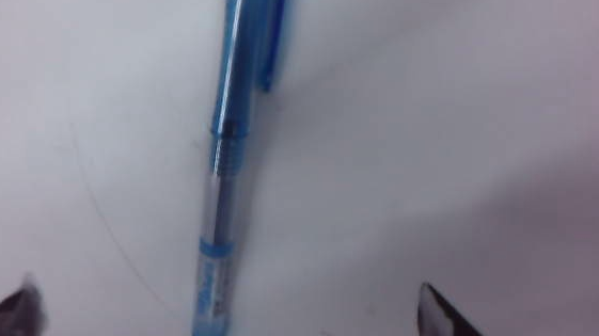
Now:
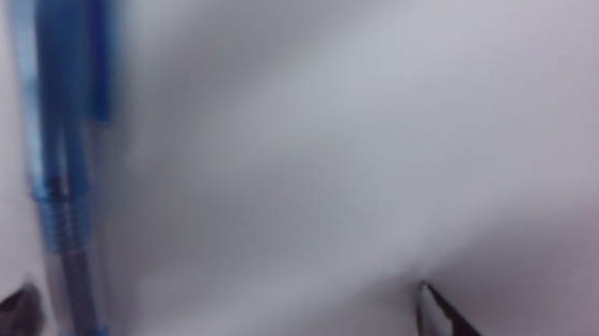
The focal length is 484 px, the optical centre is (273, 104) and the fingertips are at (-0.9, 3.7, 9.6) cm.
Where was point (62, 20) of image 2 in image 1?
[257, 14]
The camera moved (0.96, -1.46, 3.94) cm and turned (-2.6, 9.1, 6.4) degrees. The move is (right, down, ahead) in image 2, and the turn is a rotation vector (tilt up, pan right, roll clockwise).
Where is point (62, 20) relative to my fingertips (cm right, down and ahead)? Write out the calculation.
Same point in image 1: (257, 14)
Lens distortion: small
Corrected for the turn = (257, 14) rotated by (2.6, -9.1, -6.4) degrees = (167, -4)
Disparity in x = 167 − 62 = 105 px
Pixels from centre = 167 − 273 = -106 px
Depth = (focal length × move right − pixels from centre × move ahead) ÷ disparity = (484 × 0.96 − (-106) × 3.94) ÷ 105 = (464.64 − (-417.64)) ÷ 105 = 882.28 ÷ 105 = 8.4 cm
Right of the camera = (x − centre x) × depth ÷ focal length = (62 − 273) × 8.4 ÷ 484 = -3.7 cm
Down from the camera = (y − centre y) × depth ÷ focal length = (20 − 104) × 8.4 ÷ 484 = -1.5 cm
From the fingertips = (right, down, depth) − fingertips = (-3.7, -1.5, 8.4) − (-0.9, 3.7, 9.6) = (-2.8, -5.2, -1.2) cm
Is that point where the fingertips would close? no
